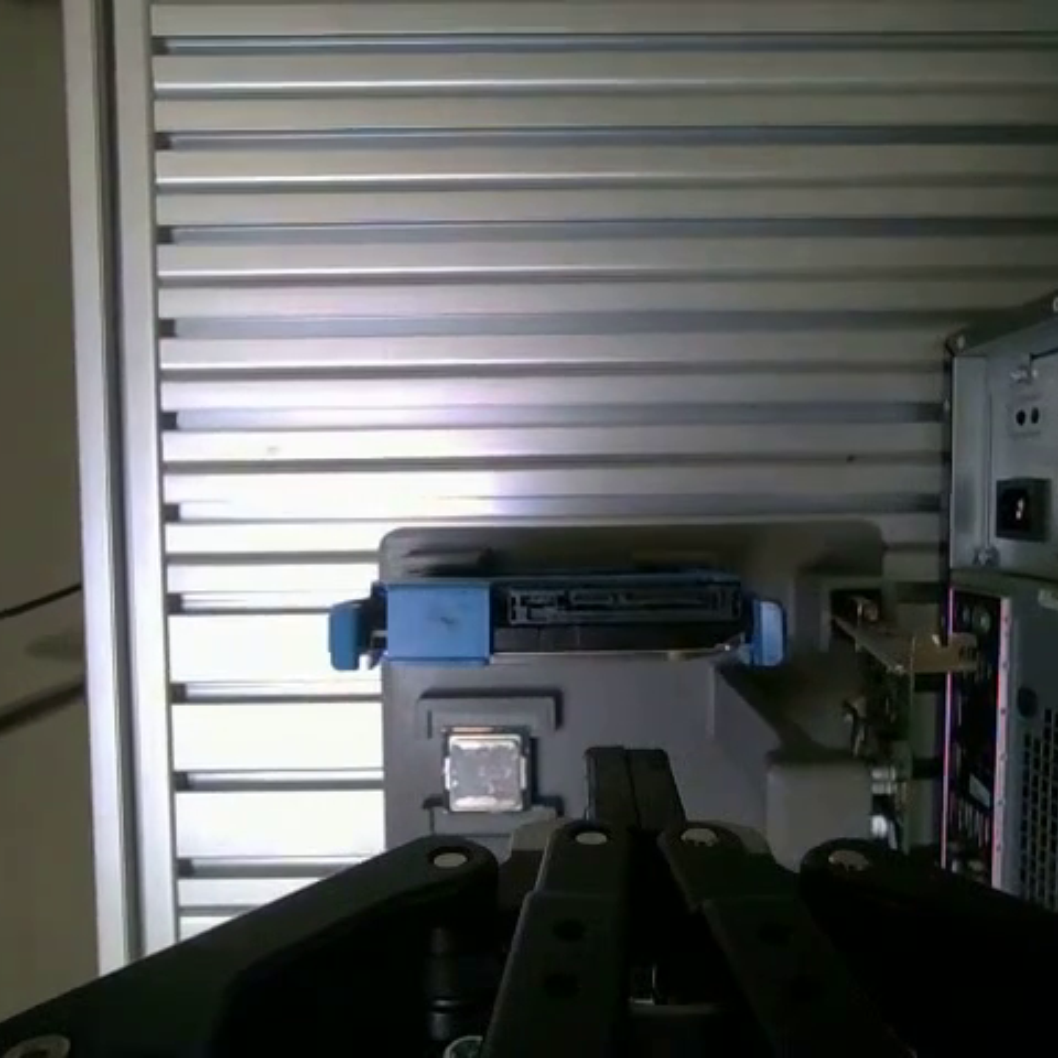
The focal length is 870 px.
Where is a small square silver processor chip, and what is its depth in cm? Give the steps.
Position in the image: (488, 765)
Edge pixels: (444, 771), (527, 771)
Span in pixels = 527 - 444 = 83 px
Actual span: about 3.5 cm
Depth = focal length * actual span / span in pixels = 870 * 3.5 / 83 = 36.7 cm
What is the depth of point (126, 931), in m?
0.39
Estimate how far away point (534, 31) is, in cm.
36.8
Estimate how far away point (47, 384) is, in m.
1.15
